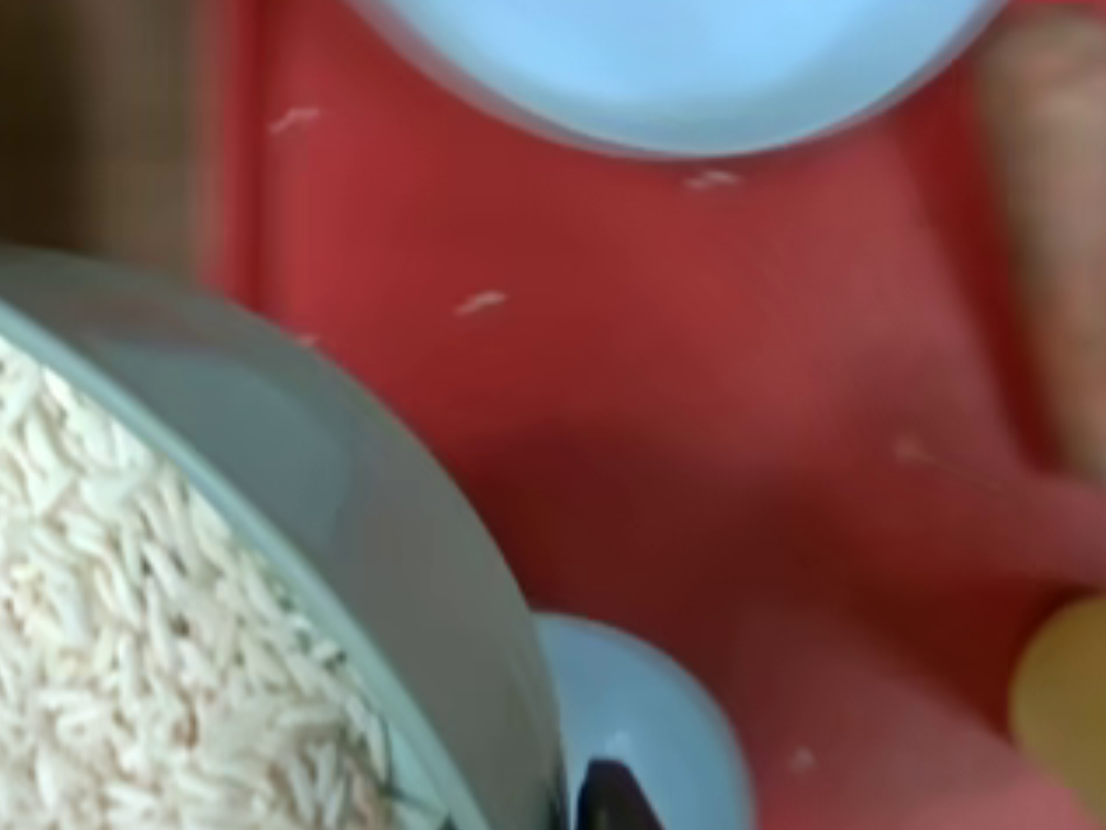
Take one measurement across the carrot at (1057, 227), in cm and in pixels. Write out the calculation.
Physical size ≈ 11.7 cm
Edges: (1057, 8), (1057, 453)
Size in pixels = 453 − 8 = 445 px
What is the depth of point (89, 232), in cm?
24.5
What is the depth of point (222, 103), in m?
0.24
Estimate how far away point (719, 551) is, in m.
0.29
